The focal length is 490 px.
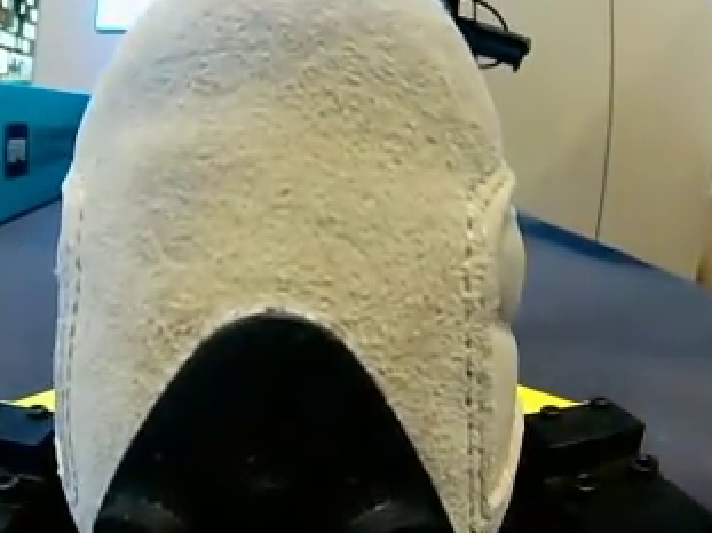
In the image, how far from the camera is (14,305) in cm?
22.5

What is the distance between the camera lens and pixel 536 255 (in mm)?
443

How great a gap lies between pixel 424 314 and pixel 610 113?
2.609m

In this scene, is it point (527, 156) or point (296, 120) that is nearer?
point (296, 120)

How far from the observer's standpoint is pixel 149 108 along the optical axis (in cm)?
5.2

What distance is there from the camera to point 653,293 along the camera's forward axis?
0.335 meters

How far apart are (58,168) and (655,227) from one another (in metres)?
2.799

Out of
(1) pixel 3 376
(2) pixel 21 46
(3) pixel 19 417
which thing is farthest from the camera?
(2) pixel 21 46

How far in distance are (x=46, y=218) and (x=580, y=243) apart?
1.861 feet

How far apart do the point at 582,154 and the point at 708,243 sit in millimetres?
1126

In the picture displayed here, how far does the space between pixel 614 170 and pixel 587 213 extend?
11.00 inches

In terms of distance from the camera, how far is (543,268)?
39.7 cm

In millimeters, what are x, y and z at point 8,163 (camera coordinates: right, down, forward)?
(-338, -90, 376)

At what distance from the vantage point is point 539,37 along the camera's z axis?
2.036 m

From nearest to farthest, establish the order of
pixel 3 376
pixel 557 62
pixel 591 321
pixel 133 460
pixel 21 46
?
pixel 133 460 < pixel 3 376 < pixel 591 321 < pixel 557 62 < pixel 21 46

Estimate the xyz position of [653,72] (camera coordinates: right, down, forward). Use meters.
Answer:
(1.664, -0.966, 2.128)

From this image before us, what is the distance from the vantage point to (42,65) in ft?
6.496

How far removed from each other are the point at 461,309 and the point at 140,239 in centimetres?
3.9

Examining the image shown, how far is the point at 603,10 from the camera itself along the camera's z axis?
201.7 centimetres

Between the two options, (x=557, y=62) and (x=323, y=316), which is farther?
(x=557, y=62)

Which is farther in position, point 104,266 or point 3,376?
point 3,376

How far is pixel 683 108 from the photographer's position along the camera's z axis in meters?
2.195

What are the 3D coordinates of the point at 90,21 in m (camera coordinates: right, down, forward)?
(-1.330, -1.209, 1.943)
